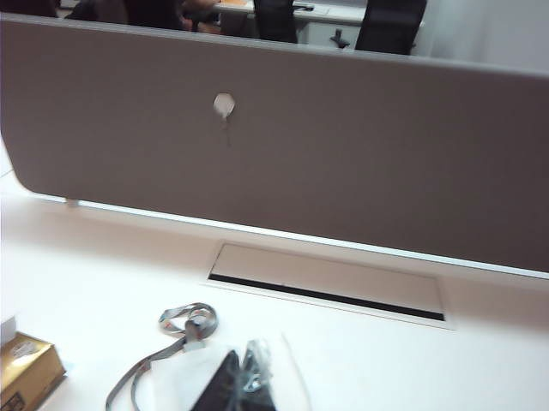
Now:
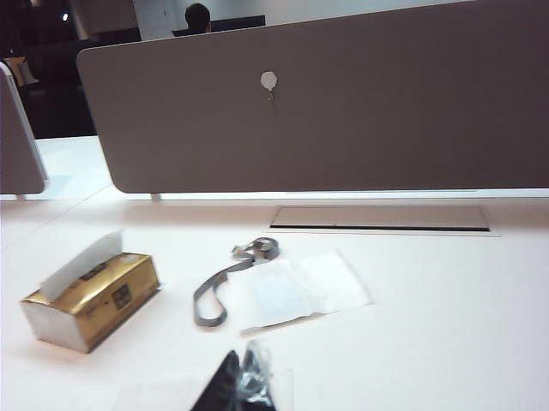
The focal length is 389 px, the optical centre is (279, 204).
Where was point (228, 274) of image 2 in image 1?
[152, 363]
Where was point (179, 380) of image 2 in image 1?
out of view
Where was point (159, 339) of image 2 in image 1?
out of view
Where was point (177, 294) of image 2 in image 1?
[86, 388]
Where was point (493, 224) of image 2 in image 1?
[449, 309]
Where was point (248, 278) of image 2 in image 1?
[176, 372]
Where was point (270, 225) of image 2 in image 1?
[210, 274]
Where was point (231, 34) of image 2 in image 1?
[184, 39]
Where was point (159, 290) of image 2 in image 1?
[64, 378]
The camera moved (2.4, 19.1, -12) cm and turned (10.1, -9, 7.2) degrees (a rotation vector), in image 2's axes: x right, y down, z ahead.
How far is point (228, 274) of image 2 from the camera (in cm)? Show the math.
Match in image 1: (152, 363)
Lens distortion: small
With the camera's turn undone = (152, 363) rotated by (-10.1, 9, -7.2) degrees = (234, 455)
Disparity in y = 455 − 274 = 181 px
Pixels from centre = 455 − 204 = 251 px
Depth = (focal length × move down − pixels from centre × move ahead) ÷ disparity = (389 × 19.1 − 251 × (-12)) ÷ 181 = (7429.9 − (-3012)) ÷ 181 = 10441.9 ÷ 181 = 57.7 cm
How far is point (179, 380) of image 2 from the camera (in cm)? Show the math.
Match in image 1: out of view, so can't triangulate
Depth ≈ 41.9 cm
